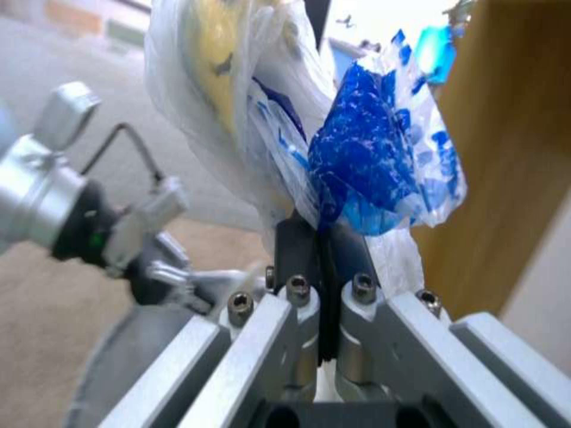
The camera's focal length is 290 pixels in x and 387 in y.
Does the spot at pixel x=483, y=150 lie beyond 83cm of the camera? No
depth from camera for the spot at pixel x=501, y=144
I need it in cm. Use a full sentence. The distance between the lens and the spot at pixel x=501, y=144 is 51.1cm.
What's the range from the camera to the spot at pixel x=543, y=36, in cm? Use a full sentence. Seen from the camera, the spot at pixel x=543, y=36 lies at a depth of 44.6cm.
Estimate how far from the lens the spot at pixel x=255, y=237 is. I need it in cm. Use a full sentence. The camera sees the spot at pixel x=255, y=237 at a depth of 111.5cm.
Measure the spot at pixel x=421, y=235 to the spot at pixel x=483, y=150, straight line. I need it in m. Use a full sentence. The distance of the spot at pixel x=421, y=235 from the spot at pixel x=483, y=150 is about 0.155m.
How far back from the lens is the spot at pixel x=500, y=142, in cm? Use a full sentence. The spot at pixel x=500, y=142 has a depth from the camera of 50.9cm.
